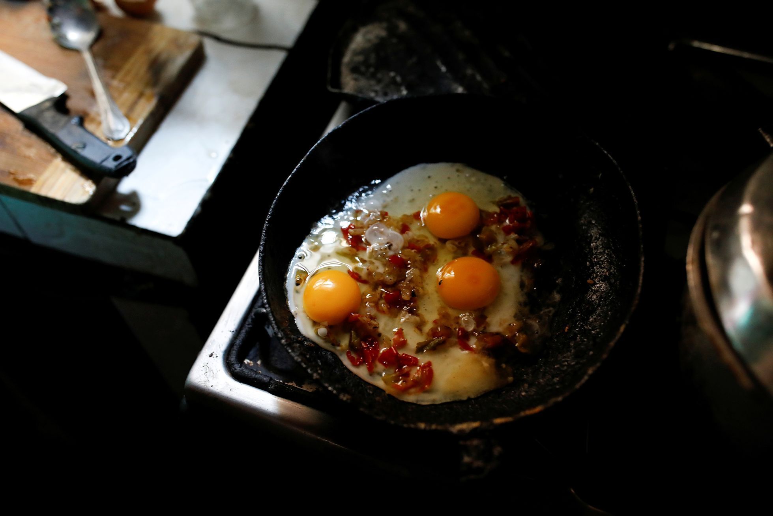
check: width of the blackened pan exterior at pixel (x=560, y=210) < 20 cm? Answer yes or no.
No
check: width of the egg yolk at pixel (x=468, y=283) < 8 cm? Answer yes or no.
Yes
check: width of the egg white at pixel (x=398, y=203) < 10 cm? Answer yes or no.
No
